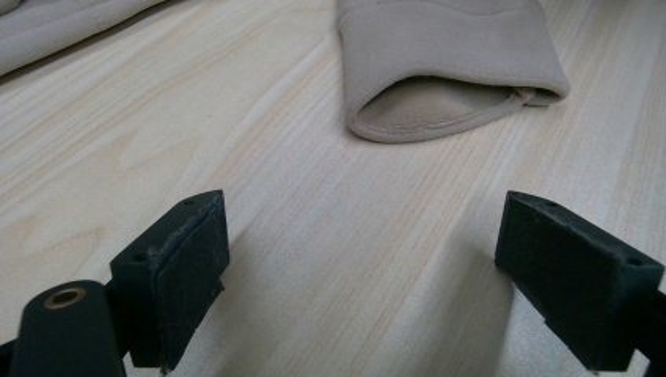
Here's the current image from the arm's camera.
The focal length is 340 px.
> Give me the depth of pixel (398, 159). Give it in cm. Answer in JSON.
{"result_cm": 12.1}
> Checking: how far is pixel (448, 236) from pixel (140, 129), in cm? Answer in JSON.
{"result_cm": 11.5}
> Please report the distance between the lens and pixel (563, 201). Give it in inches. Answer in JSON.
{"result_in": 4.5}
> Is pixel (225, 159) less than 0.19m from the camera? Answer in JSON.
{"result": true}
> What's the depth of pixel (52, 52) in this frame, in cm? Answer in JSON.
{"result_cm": 14.4}
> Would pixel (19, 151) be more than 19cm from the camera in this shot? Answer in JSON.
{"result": false}
